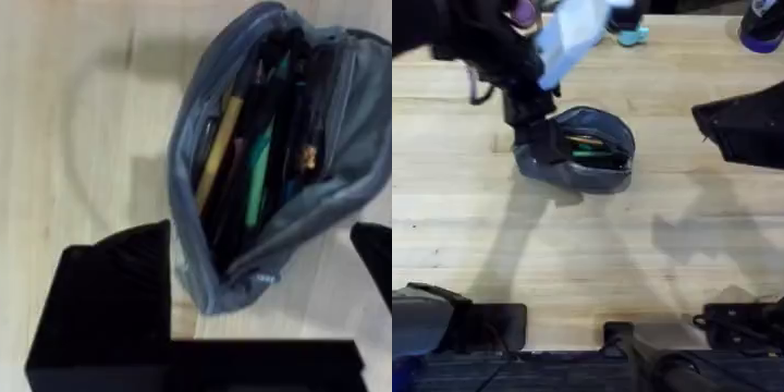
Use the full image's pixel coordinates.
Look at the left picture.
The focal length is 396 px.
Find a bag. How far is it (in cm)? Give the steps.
Location: (290, 153)
Endpoints: (229, 312), (324, 28)
Size in the image = √((324 - 229)² + (312 - 28)²) = 299 px
Physical size ≈ 20.9 cm
Depth = focal length × physical size / size in the image = 396 × 20.9 / 299 = 27.7 cm
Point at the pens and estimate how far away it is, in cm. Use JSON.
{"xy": [246, 163], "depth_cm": 28.3}
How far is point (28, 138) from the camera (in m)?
0.34
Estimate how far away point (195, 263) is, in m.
0.26
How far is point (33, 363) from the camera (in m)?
0.12
